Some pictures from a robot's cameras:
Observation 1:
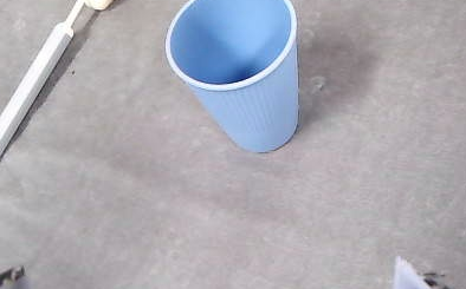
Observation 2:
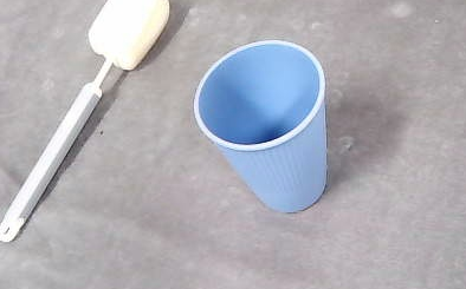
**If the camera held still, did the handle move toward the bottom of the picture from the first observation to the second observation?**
yes

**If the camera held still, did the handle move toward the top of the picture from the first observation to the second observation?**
no

